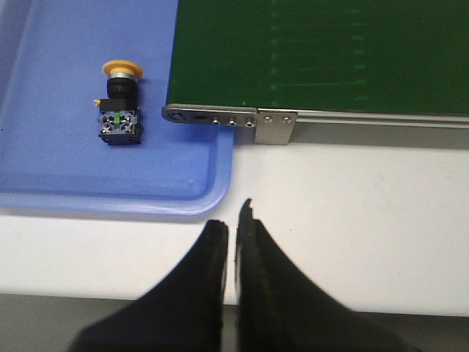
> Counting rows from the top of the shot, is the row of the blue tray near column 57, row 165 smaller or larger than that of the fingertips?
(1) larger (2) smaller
(2) smaller
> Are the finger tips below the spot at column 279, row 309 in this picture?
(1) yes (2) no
(2) no
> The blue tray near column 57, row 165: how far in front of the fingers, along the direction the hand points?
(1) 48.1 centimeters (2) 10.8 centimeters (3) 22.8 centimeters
(3) 22.8 centimeters
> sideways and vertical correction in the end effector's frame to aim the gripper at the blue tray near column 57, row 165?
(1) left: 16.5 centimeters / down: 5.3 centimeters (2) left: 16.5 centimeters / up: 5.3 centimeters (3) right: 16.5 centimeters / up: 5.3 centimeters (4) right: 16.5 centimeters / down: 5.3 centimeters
(1) left: 16.5 centimeters / down: 5.3 centimeters
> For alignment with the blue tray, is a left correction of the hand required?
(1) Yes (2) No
(1) Yes
